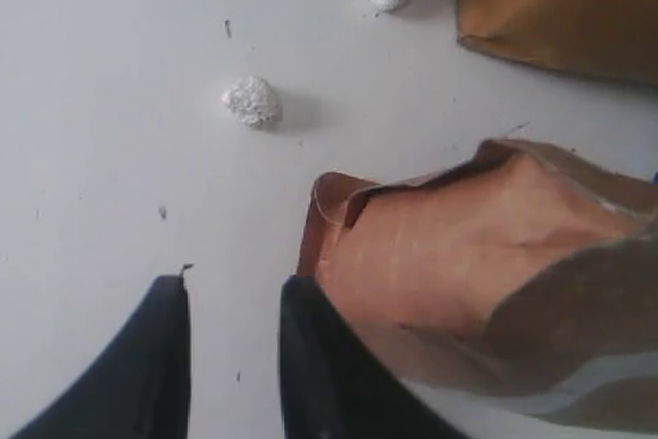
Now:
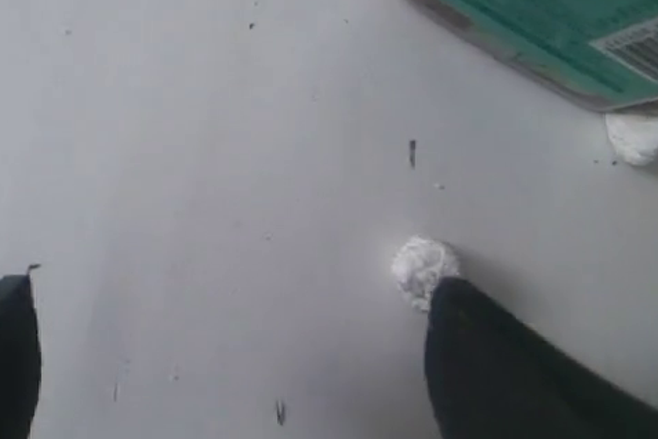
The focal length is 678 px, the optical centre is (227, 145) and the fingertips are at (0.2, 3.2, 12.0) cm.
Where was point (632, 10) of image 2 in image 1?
out of view
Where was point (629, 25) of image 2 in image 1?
out of view
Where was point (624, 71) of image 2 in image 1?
out of view
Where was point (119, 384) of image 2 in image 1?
[38, 208]
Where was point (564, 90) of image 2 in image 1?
out of view
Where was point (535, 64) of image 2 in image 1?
out of view
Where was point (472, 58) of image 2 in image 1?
out of view
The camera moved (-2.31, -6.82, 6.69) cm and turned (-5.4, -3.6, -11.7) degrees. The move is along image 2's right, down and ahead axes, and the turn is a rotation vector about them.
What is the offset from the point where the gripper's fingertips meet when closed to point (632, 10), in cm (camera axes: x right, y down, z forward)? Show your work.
Same point in image 1: out of view, so can't triangulate
Depth by eye ≈ 14.7 cm
Right of the camera = (x - centre x) · depth / focal length = (632 - 227) · 14.7 / 678 = 8.8 cm
Down from the camera = (y - centre y) · depth / focal length = (10 - 145) · 14.7 / 678 = -2.9 cm
Offset = (right, down, depth) - fingertips = (8.8, -2.9, 14.7) - (0.2, 3.2, 12.0) = (8.6, -6.1, 2.7) cm
If I closed now, would that point be between the fingertips? no
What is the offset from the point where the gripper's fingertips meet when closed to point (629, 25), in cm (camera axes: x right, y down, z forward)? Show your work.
Same point in image 1: out of view, so can't triangulate
Depth by eye ≈ 15.2 cm
Right of the camera = (x - centre x) · depth / focal length = (629 - 227) · 15.2 / 678 = 9.0 cm
Down from the camera = (y - centre y) · depth / focal length = (25 - 145) · 15.2 / 678 = -2.7 cm
Offset = (right, down, depth) - fingertips = (9.0, -2.7, 15.2) - (0.2, 3.2, 12.0) = (8.8, -5.9, 3.2) cm
If I closed now, would that point be between the fingertips? no
